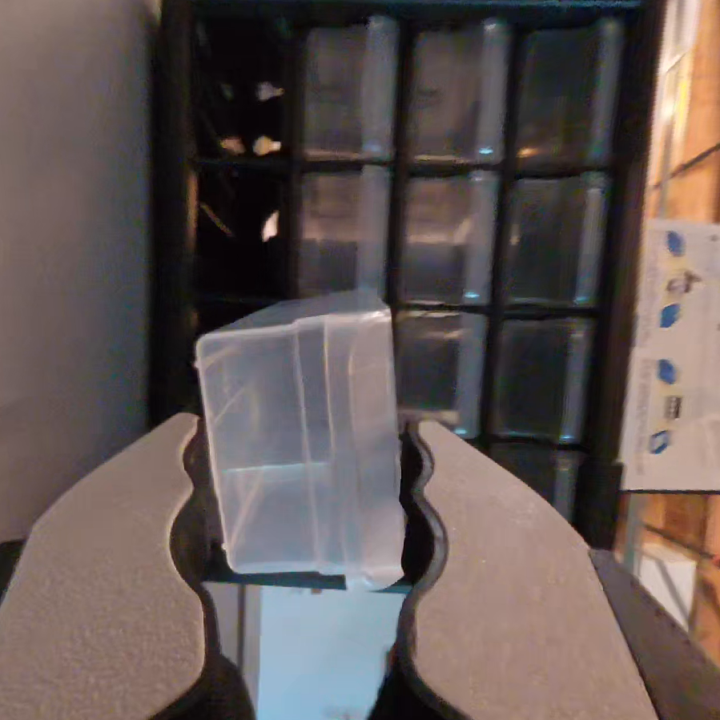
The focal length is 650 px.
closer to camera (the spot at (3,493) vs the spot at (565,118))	the spot at (3,493)
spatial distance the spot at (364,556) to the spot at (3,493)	10.4 centimeters
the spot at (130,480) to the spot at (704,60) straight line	577.8 centimeters
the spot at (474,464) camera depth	11.2 centimeters
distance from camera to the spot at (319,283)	30.3 centimeters
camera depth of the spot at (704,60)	502.2 centimeters
